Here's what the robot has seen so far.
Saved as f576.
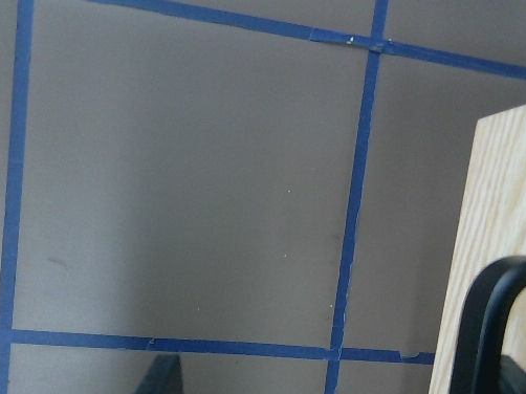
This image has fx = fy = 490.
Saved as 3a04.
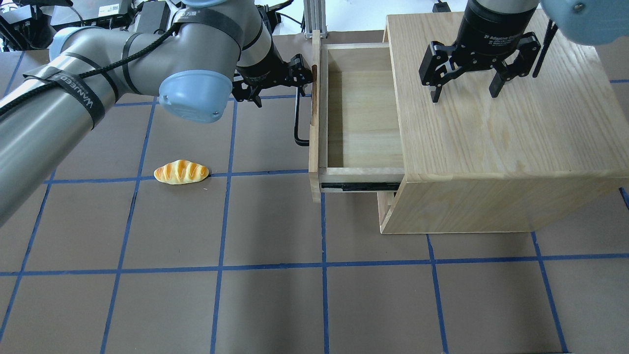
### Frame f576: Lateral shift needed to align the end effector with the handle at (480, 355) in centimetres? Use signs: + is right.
+3.9

